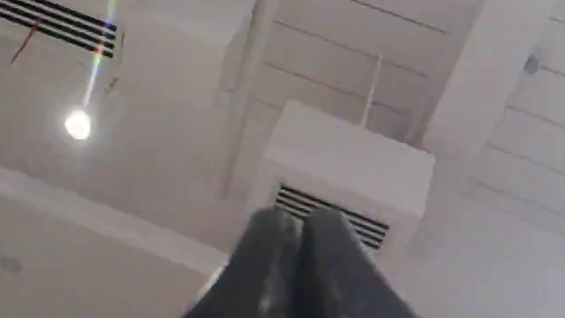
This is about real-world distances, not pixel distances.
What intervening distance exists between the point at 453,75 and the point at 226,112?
969 mm

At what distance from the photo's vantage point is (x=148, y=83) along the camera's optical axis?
8.787ft

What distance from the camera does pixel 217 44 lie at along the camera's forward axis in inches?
98.04

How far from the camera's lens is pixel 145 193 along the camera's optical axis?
3.234m

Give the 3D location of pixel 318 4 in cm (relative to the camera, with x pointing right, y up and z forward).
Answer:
(13.4, 58.2, 301.1)

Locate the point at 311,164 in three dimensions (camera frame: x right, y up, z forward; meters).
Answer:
(0.092, -0.018, 2.630)

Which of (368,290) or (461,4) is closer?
(368,290)

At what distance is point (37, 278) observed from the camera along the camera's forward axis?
10.715 ft

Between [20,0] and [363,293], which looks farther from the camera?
[20,0]

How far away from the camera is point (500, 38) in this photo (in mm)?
2599

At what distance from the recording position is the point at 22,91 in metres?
3.389

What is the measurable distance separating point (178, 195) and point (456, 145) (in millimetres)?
1107

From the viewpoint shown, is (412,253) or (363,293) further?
(412,253)

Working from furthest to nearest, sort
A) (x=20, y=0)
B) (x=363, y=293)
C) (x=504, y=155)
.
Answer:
(x=504, y=155), (x=20, y=0), (x=363, y=293)

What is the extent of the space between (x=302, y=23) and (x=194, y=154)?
0.728 m

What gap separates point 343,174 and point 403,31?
2.255ft

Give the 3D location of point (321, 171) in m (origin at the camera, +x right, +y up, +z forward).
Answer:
(0.126, -0.041, 2.612)

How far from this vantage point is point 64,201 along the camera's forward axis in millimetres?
3026

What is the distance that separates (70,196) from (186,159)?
20.24 inches

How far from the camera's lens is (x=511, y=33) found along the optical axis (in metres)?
2.574

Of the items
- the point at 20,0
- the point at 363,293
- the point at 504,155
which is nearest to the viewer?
the point at 363,293

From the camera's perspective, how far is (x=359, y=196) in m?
2.593

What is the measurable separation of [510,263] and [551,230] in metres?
0.224
